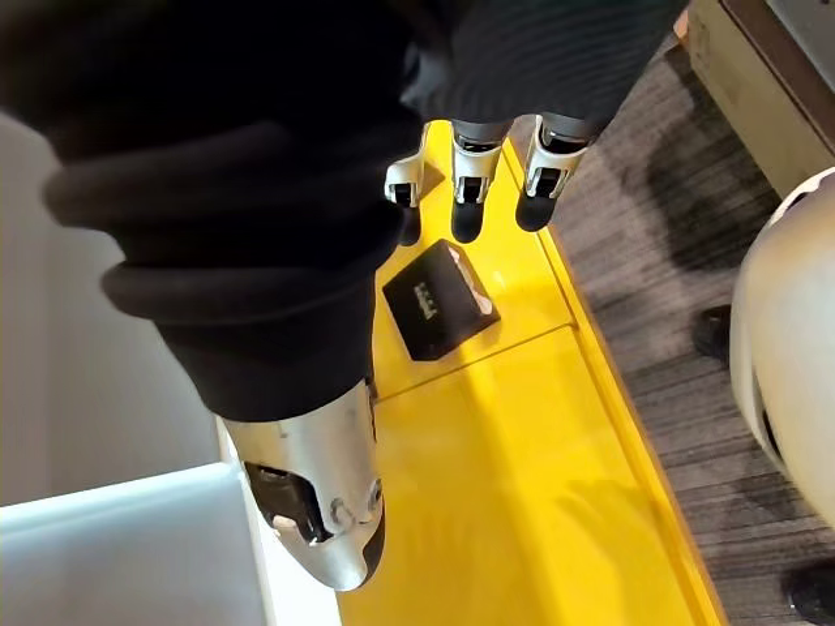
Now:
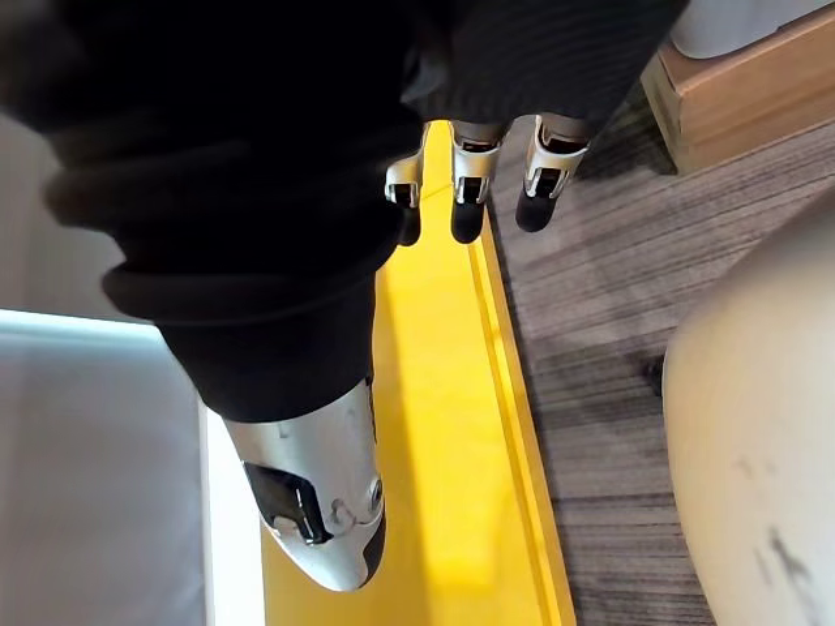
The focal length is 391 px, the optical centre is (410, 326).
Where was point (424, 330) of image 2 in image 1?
[558, 508]
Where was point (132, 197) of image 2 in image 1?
on the gripper
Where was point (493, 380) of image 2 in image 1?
[675, 583]
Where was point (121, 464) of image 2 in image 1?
out of view
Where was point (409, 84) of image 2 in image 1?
on the gripper
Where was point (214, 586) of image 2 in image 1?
out of view
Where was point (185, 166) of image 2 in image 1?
on the gripper
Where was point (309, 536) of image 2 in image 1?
on the gripper
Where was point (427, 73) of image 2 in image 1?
on the gripper
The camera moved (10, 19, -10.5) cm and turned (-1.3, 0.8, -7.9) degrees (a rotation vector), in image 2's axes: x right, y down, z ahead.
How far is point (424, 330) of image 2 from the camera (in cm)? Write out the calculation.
Match in image 1: (558, 508)
Lens distortion: small
Corrected for the turn = (558, 508) rotated by (1.3, -0.8, 7.9) degrees = (525, 514)
Disparity in y = 514 - 330 = 184 px
Pixels from centre = 514 - 326 = 188 px
Depth = (focal length * move down - pixels from centre * move ahead) / disparity = (391 * 19 - 188 * (-10.5)) / 184 = (7429 - (-1974)) / 184 = 9403 / 184 = 51.1 cm
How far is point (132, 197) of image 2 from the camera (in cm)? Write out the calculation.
Match in image 1: it moves with the camera, so can't triangulate
Depth by eye: about 4.3 cm
